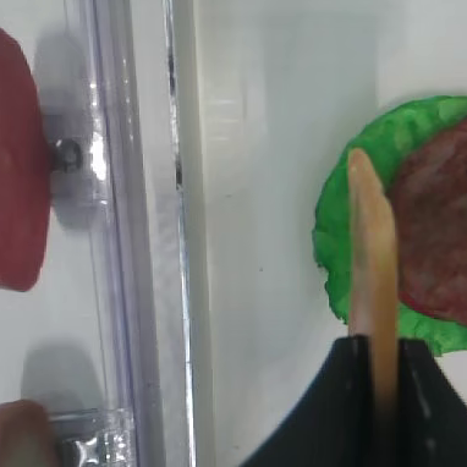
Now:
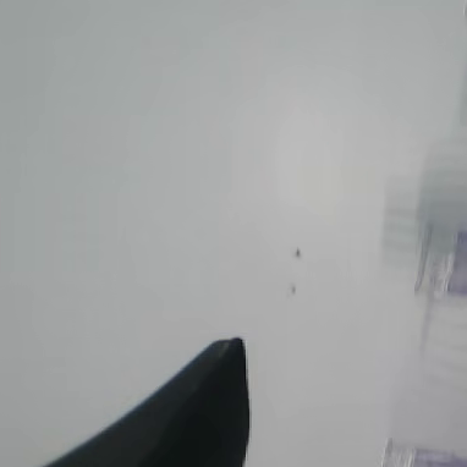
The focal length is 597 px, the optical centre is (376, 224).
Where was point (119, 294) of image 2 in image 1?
out of view
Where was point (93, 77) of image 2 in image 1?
out of view
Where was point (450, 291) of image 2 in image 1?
out of view
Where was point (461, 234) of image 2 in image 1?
out of view
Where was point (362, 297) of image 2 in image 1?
out of view
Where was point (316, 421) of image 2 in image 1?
out of view
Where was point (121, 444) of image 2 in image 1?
on the gripper
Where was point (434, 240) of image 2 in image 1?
out of view
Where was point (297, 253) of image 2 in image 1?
out of view
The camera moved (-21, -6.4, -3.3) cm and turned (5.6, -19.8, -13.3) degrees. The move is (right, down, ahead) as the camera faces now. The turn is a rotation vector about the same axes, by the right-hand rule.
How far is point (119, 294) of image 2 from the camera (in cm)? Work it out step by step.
Match in image 1: out of view, so can't triangulate
Depth ~ 32.1 cm
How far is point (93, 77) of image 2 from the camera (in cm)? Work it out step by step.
Match in image 1: out of view, so can't triangulate
Depth ~ 30.3 cm
